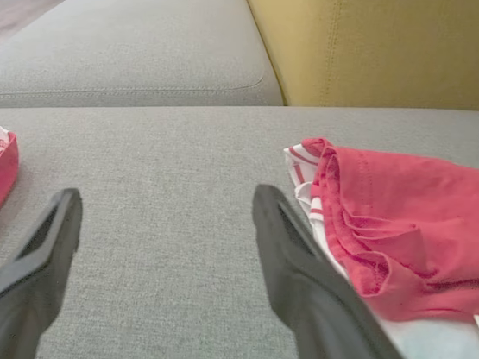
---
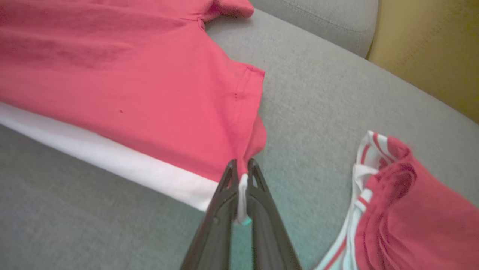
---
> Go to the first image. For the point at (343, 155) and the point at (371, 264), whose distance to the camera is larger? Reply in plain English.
The point at (343, 155) is farther.
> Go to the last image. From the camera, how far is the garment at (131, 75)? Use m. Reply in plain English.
Depth: 0.155 metres.
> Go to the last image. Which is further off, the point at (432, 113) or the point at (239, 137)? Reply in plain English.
That's the point at (432, 113).
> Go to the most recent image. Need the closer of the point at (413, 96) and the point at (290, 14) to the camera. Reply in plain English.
Looks like the point at (413, 96).
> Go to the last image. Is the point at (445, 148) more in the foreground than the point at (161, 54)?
No
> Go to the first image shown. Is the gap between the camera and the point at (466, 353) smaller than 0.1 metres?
No
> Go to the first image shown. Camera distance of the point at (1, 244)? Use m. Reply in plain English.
The point at (1, 244) sits about 0.252 metres away.
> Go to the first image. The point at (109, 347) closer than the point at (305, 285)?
No
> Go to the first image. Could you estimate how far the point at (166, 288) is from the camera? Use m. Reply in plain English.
Its depth is about 0.237 metres.
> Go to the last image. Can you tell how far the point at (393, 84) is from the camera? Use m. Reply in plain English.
Roughly 0.252 metres.
